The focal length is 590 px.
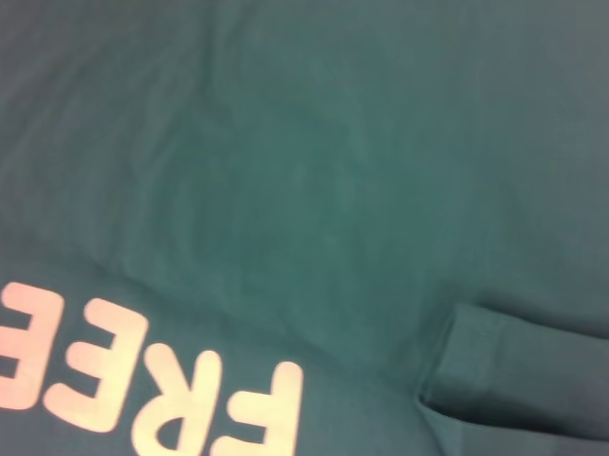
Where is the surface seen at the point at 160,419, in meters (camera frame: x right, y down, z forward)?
(-0.061, 0.082, 0.254)

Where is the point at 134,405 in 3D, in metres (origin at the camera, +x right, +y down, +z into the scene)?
(-0.073, 0.077, 0.257)

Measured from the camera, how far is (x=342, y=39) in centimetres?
30.2

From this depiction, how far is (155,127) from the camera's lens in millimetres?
297

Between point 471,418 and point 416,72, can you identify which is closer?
point 471,418

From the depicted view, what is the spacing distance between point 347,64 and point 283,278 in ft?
0.37

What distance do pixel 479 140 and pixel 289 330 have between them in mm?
126

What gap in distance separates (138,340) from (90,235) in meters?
0.06

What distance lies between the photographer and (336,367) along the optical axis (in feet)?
0.83

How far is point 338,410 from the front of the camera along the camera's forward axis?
0.813 feet

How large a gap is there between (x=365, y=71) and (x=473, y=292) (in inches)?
4.77

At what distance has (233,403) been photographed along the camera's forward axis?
253mm

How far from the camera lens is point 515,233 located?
26.4cm

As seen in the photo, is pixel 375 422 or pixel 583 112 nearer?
pixel 375 422

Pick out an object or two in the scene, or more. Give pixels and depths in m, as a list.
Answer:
- folded sleeve hem [492,376]: 0.245 m

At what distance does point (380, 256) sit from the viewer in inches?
10.43

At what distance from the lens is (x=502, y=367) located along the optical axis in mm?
246
